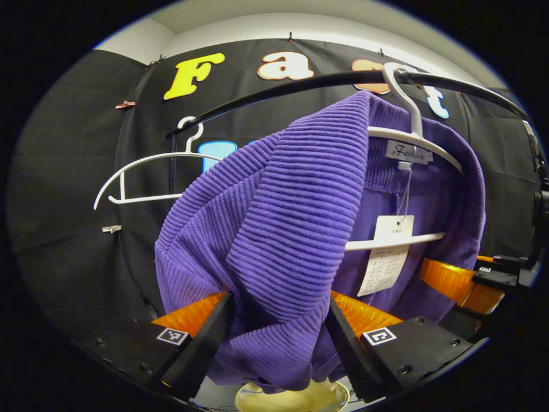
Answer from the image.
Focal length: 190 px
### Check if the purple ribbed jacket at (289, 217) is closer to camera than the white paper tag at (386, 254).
Yes

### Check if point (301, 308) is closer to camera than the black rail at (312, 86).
Yes

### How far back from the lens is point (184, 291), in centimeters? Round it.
10 centimeters

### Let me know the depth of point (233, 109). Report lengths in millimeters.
236 millimeters

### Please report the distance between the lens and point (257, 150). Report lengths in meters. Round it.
0.10 meters

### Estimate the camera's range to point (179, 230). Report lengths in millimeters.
106 millimeters

